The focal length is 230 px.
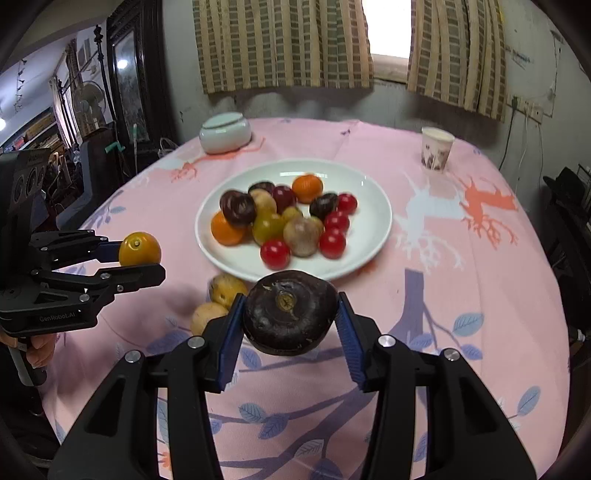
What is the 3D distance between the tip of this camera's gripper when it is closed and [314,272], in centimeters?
11.3

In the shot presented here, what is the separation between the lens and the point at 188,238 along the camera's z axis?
12.13 inches

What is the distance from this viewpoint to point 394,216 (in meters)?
0.304

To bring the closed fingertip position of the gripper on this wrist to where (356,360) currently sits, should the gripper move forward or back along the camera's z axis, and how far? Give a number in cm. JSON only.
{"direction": "back", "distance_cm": 5.3}

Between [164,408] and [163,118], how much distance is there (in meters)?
1.628

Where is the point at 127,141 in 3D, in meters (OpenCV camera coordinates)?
(-1.286, -0.772, 1.293)

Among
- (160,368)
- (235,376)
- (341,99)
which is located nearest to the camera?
(160,368)

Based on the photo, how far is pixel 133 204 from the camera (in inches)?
15.29

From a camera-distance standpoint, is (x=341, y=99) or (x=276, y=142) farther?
(x=341, y=99)

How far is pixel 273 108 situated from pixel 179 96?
2.409 ft

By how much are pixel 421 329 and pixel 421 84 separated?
3.107 feet

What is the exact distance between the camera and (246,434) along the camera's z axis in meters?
0.133

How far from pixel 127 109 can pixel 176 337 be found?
178.8cm

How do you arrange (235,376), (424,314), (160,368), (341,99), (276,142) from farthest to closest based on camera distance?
1. (341,99)
2. (276,142)
3. (424,314)
4. (235,376)
5. (160,368)

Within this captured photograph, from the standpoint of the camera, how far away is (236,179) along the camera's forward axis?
35.5cm

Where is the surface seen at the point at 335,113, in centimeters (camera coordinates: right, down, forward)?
(21.3, -63.7, 98.8)

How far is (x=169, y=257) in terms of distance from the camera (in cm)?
28.4

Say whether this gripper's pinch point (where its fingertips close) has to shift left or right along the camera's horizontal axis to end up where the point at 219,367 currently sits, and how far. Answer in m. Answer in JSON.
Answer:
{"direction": "left", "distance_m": 0.027}

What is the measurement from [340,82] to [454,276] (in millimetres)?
918

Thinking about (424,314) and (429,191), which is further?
(429,191)

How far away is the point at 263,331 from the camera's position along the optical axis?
100mm

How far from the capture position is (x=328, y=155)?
0.453m

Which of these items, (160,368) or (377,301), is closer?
(160,368)

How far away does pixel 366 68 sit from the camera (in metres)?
0.740

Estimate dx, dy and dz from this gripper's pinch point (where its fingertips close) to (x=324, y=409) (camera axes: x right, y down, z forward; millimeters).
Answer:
(25, 100, 17)

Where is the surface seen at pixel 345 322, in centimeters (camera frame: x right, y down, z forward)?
(2.4, 3.6, 9.6)

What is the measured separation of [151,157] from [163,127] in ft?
0.729
